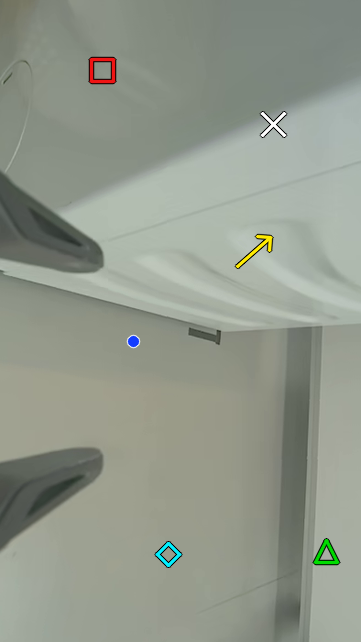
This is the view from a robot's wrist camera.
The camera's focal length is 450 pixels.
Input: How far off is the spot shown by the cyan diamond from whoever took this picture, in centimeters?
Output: 66.5 centimeters
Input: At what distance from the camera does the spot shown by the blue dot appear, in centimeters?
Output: 63.6 centimeters
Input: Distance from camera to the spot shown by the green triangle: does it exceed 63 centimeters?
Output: yes
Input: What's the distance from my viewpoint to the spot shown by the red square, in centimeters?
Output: 29.6 centimeters
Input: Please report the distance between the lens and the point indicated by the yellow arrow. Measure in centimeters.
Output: 34.0 centimeters
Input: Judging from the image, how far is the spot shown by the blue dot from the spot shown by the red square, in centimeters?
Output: 39.2 centimeters
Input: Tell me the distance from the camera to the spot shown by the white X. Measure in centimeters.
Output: 21.0 centimeters
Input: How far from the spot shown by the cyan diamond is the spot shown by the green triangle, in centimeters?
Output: 31.6 centimeters
